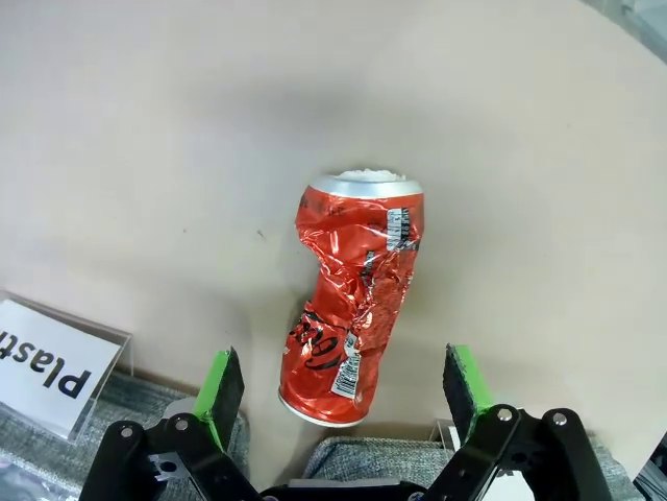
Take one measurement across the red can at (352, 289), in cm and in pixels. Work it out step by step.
Real size ≈ 12.6 cm
Endpoints: (339, 427), (365, 169)
Size in the image = √((365 - 339)² + (427 - 169)²) = 259 px
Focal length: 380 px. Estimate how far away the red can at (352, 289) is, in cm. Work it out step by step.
Distance from the camera = focal length · real size / size in the image = 380 · 12.6 / 259 = 18.5 cm
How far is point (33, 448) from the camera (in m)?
0.132
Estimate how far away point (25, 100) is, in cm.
17.2
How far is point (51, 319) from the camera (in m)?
0.203
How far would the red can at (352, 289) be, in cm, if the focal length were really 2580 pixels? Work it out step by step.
Distance from the camera = focal length · real size / size in the image = 2580 · 12.6 / 259 = 125.5 cm
